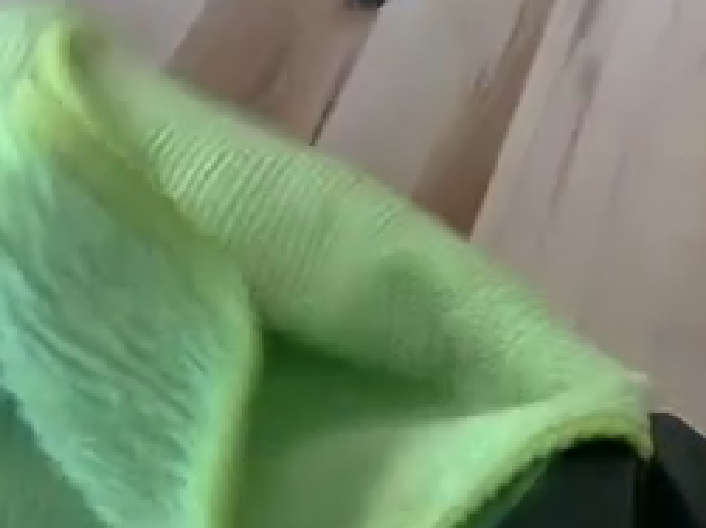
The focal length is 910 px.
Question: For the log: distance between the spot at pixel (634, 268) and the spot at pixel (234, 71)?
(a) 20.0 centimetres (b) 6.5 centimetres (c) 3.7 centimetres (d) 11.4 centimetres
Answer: d

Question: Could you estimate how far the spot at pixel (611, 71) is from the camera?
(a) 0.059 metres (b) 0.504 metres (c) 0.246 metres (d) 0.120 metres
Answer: c

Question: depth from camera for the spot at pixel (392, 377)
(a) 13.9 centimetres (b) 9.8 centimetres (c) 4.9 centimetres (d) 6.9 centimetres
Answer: a

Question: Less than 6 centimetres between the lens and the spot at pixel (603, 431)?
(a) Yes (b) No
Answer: b

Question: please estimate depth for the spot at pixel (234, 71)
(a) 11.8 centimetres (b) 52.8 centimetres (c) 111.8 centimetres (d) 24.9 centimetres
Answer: d

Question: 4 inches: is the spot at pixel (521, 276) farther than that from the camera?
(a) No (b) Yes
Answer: b

